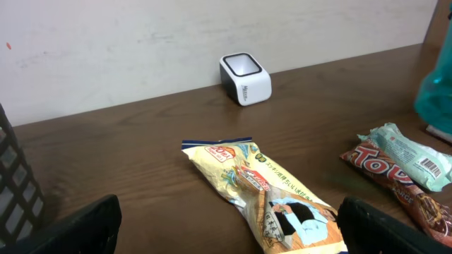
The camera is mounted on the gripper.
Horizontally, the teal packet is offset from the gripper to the right.
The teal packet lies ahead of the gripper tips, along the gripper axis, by 17 centimeters.
